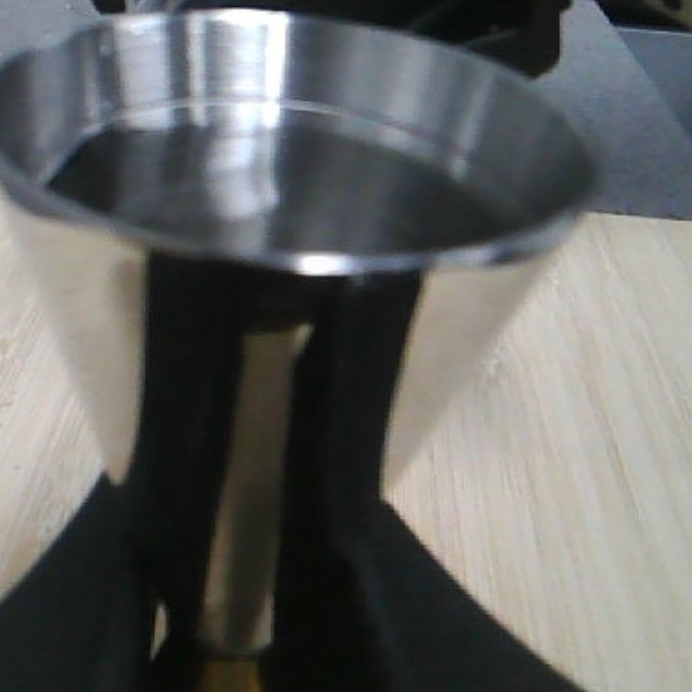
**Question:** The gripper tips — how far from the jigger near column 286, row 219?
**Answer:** roughly 4.5 centimetres

